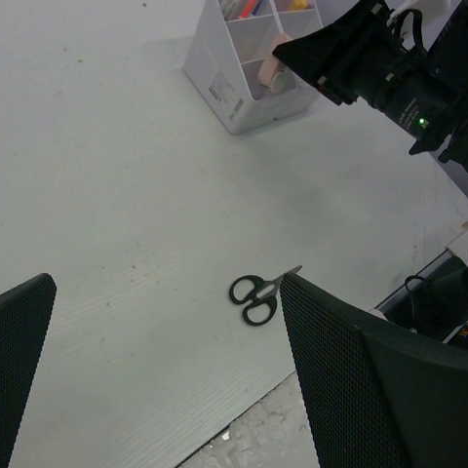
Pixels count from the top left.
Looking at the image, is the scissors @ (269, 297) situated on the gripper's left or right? right
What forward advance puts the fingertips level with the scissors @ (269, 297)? approximately 6.5in
